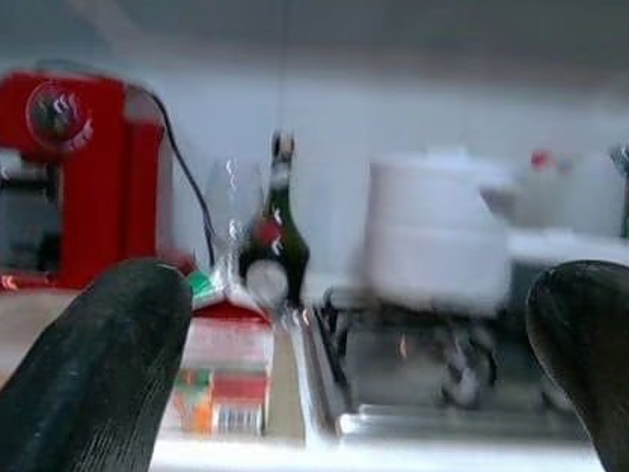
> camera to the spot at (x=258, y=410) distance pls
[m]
0.388 metres
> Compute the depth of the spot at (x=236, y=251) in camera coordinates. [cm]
80.6 centimetres
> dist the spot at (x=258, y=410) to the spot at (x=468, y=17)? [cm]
68.2 centimetres
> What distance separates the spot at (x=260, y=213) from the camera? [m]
0.801 metres
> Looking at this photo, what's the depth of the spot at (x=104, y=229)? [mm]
662 millimetres
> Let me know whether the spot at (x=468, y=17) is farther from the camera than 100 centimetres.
no
